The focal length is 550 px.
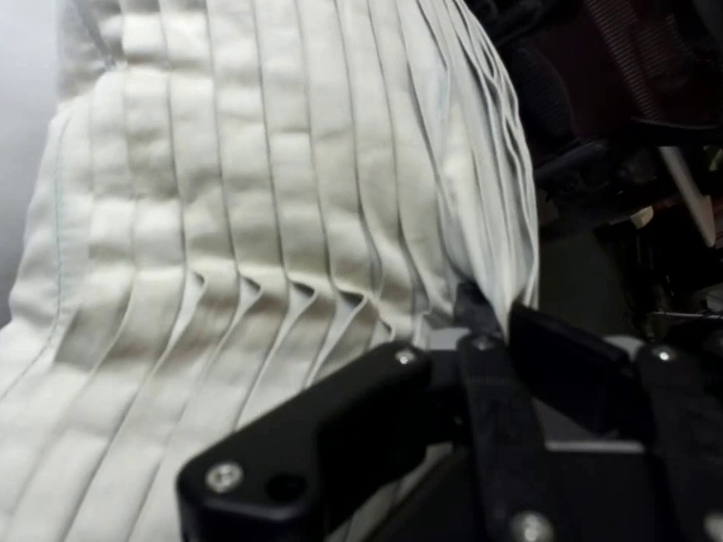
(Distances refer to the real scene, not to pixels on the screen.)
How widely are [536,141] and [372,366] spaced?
4.556ft

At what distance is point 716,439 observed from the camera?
0.085 m

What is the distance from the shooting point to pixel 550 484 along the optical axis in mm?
75

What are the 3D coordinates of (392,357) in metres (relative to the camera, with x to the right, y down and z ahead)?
(0.007, 0.019, 0.119)

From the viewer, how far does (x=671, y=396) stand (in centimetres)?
9.7

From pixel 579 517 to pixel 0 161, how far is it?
1.326 feet

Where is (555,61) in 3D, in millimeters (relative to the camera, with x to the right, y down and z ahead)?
(459, -496, 1291)

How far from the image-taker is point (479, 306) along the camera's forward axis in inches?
5.92

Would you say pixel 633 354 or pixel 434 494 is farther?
pixel 633 354

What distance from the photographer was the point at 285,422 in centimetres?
9.9

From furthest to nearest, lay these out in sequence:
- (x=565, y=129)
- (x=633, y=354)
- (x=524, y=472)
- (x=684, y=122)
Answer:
(x=565, y=129) > (x=684, y=122) > (x=633, y=354) > (x=524, y=472)

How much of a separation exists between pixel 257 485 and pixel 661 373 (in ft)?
0.273

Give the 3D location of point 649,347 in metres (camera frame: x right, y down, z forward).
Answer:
(0.066, 0.017, 0.124)

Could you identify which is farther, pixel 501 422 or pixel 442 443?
pixel 442 443

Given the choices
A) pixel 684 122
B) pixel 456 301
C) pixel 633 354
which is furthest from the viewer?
pixel 684 122

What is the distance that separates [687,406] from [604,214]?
1636 millimetres

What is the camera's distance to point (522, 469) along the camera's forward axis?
0.079 meters

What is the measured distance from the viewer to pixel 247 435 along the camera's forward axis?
0.096 m

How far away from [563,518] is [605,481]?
2.1 cm

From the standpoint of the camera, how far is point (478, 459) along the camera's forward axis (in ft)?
0.269

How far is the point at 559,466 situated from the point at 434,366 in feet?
0.137

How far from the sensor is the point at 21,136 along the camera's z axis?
37.3 centimetres

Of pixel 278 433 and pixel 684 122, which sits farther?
pixel 684 122
